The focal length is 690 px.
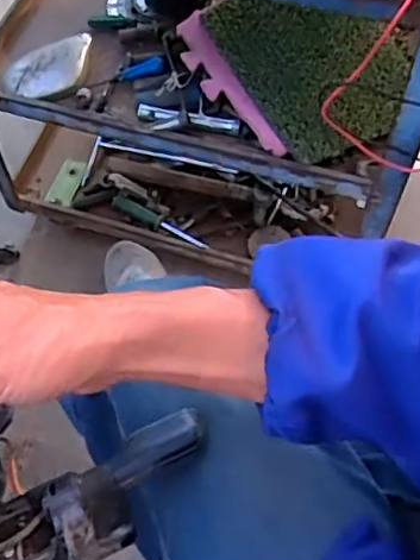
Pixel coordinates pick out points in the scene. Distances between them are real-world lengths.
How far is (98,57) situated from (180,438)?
706mm

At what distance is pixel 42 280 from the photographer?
1.27 meters

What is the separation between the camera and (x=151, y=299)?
383 millimetres

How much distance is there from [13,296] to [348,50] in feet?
2.27

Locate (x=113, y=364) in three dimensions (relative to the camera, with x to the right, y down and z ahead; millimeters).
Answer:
(-52, 44, 380)

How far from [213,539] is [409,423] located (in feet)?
0.55

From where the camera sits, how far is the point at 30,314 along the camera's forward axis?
0.37 meters

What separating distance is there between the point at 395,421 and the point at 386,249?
0.09m

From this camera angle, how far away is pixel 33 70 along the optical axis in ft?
3.13

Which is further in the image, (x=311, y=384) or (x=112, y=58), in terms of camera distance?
(x=112, y=58)

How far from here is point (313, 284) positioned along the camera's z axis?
1.254 ft

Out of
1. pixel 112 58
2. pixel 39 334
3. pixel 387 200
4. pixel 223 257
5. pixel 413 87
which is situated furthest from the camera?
pixel 223 257

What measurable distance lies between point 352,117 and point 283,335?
23.31 inches

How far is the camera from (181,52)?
970mm

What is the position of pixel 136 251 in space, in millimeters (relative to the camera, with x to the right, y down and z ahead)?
(-118, -47, 1100)

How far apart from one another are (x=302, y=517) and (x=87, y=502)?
0.14m

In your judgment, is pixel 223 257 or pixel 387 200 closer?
pixel 387 200

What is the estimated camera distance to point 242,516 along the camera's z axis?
1.576 feet

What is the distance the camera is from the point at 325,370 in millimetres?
372

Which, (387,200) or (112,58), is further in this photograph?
(112,58)

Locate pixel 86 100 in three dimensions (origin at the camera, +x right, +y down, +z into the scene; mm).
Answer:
(-176, -255, 946)

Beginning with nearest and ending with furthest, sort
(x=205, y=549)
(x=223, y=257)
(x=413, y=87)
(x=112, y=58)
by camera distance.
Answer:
(x=205, y=549)
(x=413, y=87)
(x=112, y=58)
(x=223, y=257)

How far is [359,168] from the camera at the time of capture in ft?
2.96
